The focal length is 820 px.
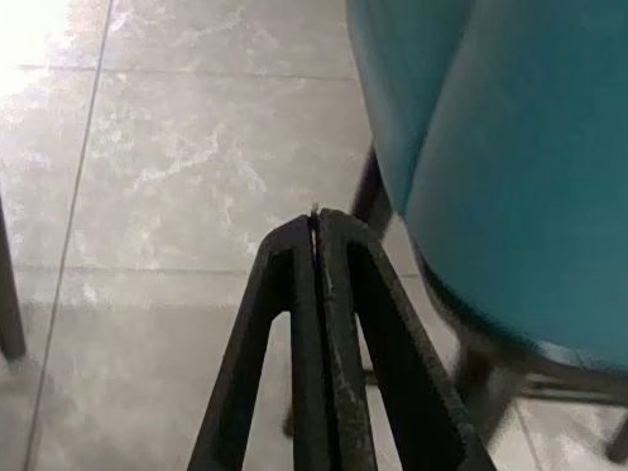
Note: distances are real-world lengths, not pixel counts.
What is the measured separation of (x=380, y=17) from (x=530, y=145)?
24.2 cm

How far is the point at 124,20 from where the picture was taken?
1.79 metres

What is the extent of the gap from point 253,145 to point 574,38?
4.017 feet

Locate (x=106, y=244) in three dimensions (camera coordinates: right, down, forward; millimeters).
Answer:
(-317, 14, 1217)

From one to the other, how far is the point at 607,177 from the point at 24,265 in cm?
101.7

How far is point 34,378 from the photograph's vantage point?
3.282 ft

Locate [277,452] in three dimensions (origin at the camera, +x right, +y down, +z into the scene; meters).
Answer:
(-0.046, 0.261, 0.967)

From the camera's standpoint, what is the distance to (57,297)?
111.7 cm

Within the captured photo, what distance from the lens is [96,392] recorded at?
39.22 inches

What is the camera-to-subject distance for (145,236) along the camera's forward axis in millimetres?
1239

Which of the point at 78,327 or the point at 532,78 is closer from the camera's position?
the point at 532,78

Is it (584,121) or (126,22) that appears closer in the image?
(584,121)

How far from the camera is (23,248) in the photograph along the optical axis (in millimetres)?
1183

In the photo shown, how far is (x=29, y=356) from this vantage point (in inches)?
40.36

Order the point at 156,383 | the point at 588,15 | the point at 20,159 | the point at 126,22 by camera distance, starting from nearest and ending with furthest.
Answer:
the point at 588,15 < the point at 156,383 < the point at 20,159 < the point at 126,22

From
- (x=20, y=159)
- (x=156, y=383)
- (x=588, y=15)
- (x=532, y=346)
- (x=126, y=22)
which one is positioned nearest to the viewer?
(x=588, y=15)

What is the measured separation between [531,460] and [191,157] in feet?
2.47

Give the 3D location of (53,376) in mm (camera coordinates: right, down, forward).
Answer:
(-333, 180, 1008)

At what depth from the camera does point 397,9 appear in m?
0.50

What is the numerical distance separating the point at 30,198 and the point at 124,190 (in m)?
0.15

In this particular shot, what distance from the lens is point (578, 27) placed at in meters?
0.26

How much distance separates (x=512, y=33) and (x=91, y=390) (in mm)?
837
